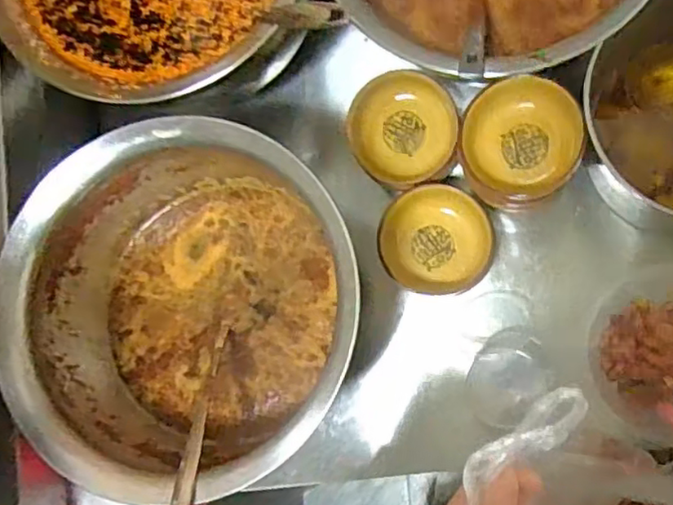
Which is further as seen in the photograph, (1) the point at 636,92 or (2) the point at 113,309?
(2) the point at 113,309

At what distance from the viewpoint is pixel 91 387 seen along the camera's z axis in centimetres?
61.2

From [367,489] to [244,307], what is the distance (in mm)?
797

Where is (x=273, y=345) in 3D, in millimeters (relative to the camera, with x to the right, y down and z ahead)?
(-53, 86, 598)

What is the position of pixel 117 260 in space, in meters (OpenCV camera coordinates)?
(-0.199, 0.009, 0.646)

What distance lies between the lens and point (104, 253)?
2.084 feet

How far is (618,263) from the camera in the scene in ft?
2.125

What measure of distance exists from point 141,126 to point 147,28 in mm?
104

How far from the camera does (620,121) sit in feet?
1.849

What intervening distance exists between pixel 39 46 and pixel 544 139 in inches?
17.22

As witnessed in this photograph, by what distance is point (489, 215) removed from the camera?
556 millimetres

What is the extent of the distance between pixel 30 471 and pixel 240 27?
395mm

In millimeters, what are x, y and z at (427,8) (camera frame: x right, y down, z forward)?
(83, -214, 561)

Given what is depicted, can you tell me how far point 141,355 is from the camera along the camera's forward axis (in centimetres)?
62.6

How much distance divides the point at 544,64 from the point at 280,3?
0.717 feet

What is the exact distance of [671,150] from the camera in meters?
0.553

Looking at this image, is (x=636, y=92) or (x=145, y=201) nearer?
(x=636, y=92)

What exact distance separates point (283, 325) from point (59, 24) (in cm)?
32.4

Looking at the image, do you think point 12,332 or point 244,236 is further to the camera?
point 244,236

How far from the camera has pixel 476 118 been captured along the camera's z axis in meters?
0.525

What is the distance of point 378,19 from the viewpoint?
0.535 m
